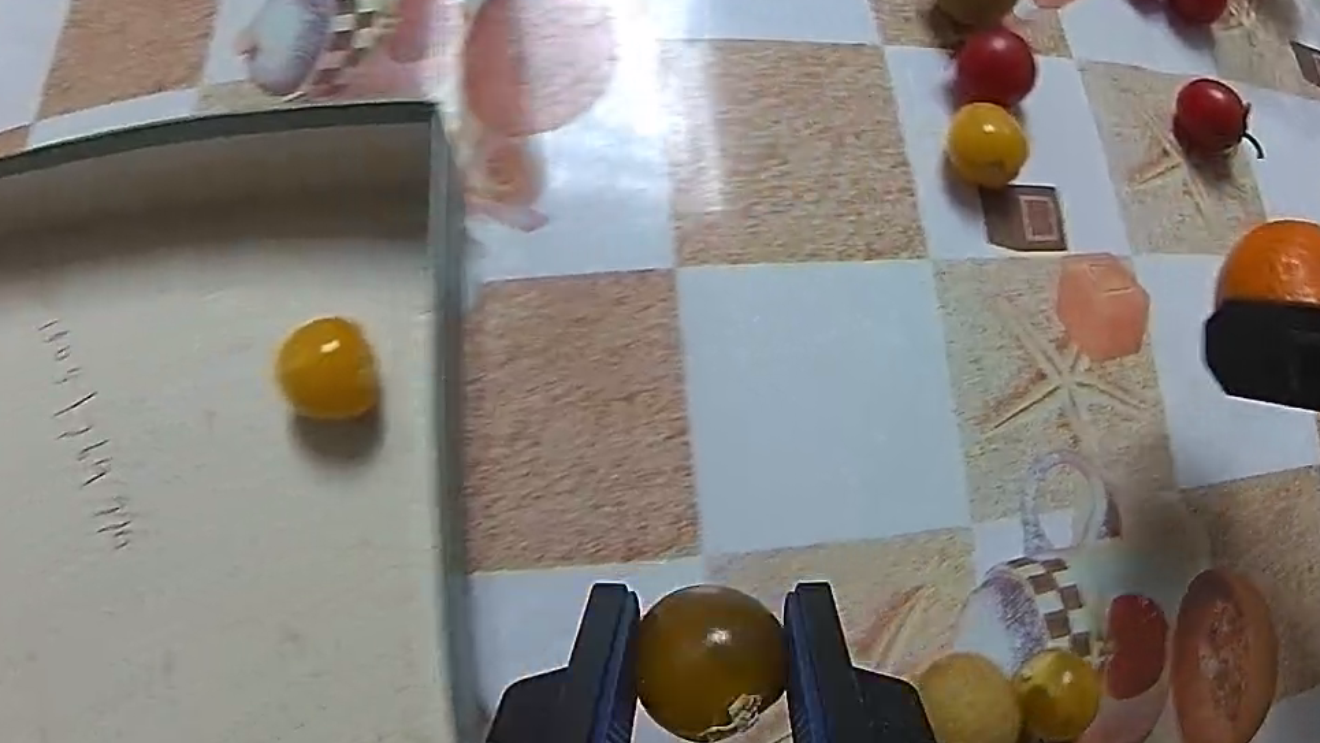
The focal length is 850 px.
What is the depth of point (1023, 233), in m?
0.212
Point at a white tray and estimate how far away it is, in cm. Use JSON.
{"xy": [19, 621], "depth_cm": 14.9}
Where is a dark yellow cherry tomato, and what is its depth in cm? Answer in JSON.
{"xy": [711, 662], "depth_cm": 11.1}
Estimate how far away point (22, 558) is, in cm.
15.3
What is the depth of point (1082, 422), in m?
0.202
